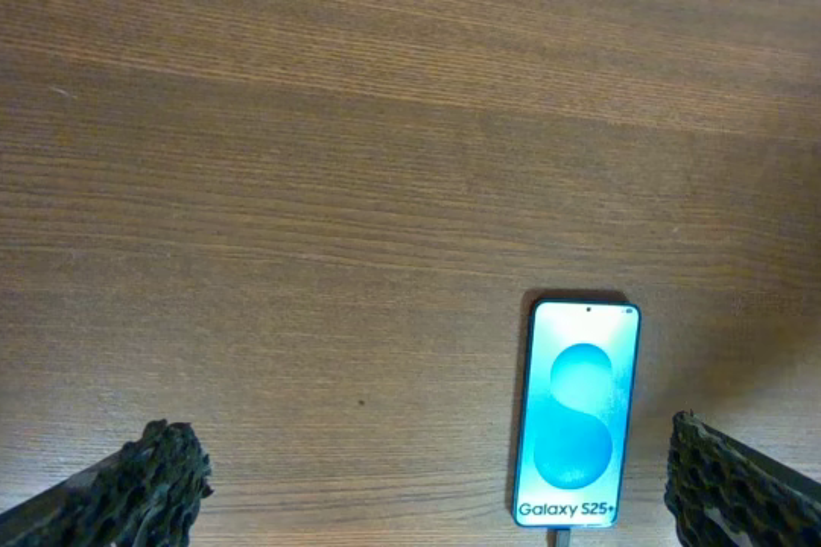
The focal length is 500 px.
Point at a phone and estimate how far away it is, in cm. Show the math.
Position in the image: (584, 333)
Endpoints: (524, 410), (628, 419)
Apparent size = sqrt((628 - 524)^2 + (419 - 410)^2) = 104 px
Physical size ≈ 7.4 cm
Distance = focal length * physical size / apparent size = 500 * 7.4 / 104 = 35.6 cm
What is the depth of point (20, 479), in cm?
29.0
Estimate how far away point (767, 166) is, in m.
0.342
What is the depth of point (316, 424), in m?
0.313
